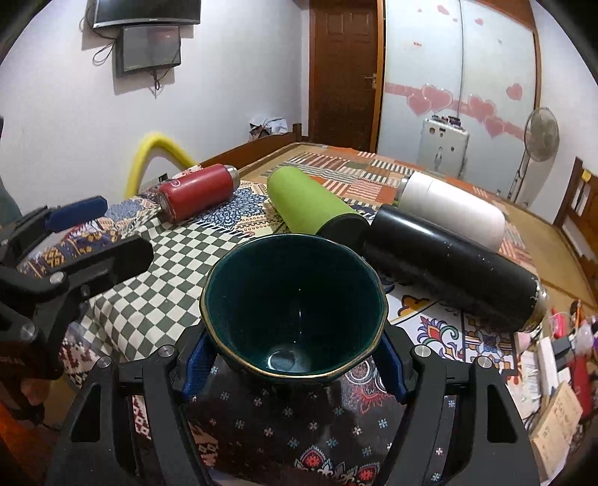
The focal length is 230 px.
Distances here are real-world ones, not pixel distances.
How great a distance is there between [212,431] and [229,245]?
0.644 feet

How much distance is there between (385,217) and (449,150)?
5.364 ft

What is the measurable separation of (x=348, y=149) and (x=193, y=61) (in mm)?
1175

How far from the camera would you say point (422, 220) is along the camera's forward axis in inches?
7.41

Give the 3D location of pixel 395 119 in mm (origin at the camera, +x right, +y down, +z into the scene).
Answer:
(909, -1130, 1652)

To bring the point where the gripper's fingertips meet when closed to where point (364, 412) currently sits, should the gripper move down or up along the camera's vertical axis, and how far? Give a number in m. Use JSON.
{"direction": "down", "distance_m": 0.069}

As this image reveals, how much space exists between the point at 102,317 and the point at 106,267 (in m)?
0.170

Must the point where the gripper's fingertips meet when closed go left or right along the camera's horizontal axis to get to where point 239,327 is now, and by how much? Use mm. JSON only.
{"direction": "left", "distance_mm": 29}

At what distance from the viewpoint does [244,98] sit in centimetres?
161.5

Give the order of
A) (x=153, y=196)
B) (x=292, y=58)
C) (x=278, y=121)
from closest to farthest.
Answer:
(x=153, y=196) < (x=278, y=121) < (x=292, y=58)

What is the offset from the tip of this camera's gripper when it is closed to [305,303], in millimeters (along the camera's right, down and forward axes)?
(7, -4, 5)

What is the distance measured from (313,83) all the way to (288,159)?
1958 millimetres

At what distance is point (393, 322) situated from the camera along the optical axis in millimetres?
174

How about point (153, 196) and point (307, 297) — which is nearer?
point (307, 297)

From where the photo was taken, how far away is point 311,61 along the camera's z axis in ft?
6.812

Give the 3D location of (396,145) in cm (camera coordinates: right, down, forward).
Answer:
(94.0, -92.1, 178.5)

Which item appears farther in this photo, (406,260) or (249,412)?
(406,260)

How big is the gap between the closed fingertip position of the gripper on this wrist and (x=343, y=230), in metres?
0.093

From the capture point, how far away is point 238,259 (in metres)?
0.111

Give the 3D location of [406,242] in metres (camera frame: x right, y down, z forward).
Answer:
(0.098, -0.005, 0.182)

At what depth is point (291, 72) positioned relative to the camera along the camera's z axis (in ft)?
6.687

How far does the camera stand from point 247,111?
1.711 m

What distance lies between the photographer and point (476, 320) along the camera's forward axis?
0.166 meters

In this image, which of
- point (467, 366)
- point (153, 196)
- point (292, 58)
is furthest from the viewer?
point (292, 58)

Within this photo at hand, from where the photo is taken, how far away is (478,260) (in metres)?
0.149

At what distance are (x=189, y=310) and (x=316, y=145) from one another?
4.345 ft
